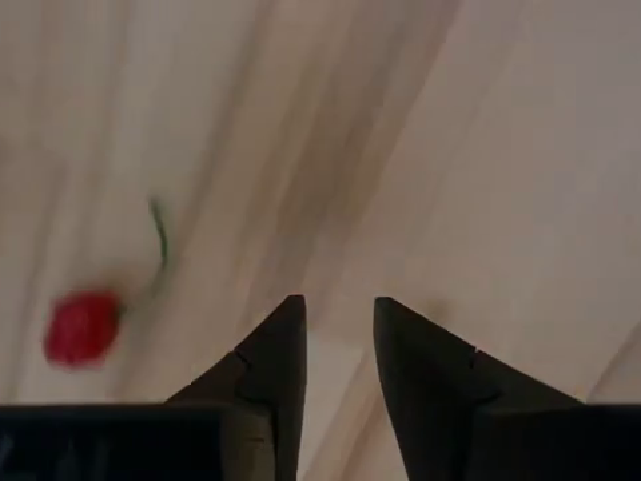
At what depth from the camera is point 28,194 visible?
0.13 metres

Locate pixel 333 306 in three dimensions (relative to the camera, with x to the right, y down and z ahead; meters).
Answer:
(0.004, 0.023, 0.154)

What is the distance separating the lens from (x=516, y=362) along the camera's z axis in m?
0.17

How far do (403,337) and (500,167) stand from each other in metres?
0.09

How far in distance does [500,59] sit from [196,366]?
14.4cm

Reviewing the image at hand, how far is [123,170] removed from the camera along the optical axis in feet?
0.44

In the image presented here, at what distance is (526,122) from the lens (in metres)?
0.14

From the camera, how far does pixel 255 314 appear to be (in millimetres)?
152

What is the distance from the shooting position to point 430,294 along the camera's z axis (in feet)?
0.51

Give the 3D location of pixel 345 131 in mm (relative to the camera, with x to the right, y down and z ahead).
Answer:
(8, -34, 136)

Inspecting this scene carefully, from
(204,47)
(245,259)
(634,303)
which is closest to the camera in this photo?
(204,47)

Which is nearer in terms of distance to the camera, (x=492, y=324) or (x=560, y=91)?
(x=560, y=91)

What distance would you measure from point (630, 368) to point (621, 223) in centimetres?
6.2

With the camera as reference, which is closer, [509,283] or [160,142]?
[160,142]

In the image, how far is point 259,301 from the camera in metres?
0.15

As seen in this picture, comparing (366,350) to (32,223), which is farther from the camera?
(366,350)

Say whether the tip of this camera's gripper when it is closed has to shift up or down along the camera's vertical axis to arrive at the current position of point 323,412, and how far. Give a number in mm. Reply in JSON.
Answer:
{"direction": "down", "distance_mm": 46}

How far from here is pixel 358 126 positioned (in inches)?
5.37

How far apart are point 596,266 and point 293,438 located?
135 millimetres

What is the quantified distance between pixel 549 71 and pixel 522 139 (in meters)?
0.02

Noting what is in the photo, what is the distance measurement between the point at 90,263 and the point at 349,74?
0.10m

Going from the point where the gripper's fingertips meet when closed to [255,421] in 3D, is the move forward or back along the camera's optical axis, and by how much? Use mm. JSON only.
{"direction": "back", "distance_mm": 63}

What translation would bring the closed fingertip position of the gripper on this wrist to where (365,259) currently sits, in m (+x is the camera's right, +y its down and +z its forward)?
(0.010, -0.014, 0.040)

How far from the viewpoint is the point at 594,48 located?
0.448 ft

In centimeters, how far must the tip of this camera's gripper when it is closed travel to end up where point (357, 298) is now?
4.5

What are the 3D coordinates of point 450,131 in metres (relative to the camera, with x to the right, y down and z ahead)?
(0.041, -0.035, 0.140)

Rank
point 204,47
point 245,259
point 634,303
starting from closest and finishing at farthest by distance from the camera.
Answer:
1. point 204,47
2. point 245,259
3. point 634,303
